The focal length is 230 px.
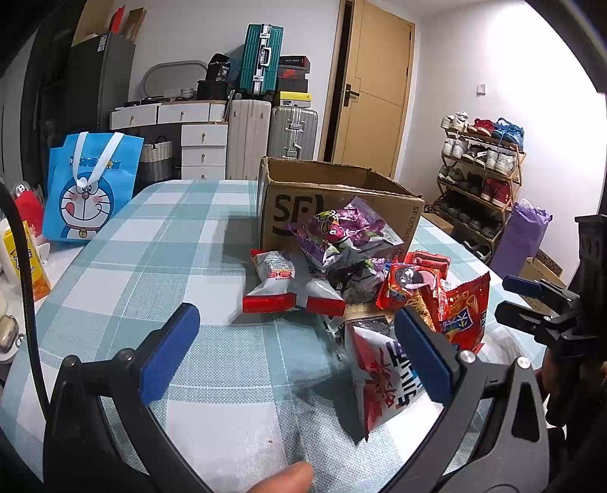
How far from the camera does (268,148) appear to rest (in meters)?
2.101

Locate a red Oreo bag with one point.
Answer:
(406, 281)

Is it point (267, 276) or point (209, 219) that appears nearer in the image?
point (267, 276)

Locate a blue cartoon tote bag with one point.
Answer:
[87, 190]

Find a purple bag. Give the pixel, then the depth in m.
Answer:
(342,231), 0.261 m

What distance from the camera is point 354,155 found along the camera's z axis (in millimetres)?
2732

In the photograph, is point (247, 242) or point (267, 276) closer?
point (267, 276)

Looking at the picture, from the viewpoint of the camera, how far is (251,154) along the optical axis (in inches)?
81.95

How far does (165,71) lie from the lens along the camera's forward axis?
5.377 feet

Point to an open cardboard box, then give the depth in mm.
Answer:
(342, 197), 321 mm

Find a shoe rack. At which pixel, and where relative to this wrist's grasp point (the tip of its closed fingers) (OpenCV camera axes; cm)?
[482, 163], offset (157.2, -67.5, 129.9)

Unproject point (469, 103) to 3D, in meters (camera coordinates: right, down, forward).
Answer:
(1.910, -1.508, 1.712)

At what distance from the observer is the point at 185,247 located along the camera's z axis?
37.7 centimetres

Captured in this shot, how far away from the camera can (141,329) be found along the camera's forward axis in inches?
8.41

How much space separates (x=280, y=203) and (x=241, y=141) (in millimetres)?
1954

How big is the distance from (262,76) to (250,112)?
1.340 ft

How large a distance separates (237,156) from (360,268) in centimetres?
206.8

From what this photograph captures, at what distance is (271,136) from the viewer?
6.650 ft

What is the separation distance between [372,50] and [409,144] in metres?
1.393

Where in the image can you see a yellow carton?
[37, 275]

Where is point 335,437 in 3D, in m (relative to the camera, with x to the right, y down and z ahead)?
(0.034, 0.174, 0.147)

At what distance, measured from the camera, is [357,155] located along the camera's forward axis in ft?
9.002

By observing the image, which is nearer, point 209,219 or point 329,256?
point 329,256
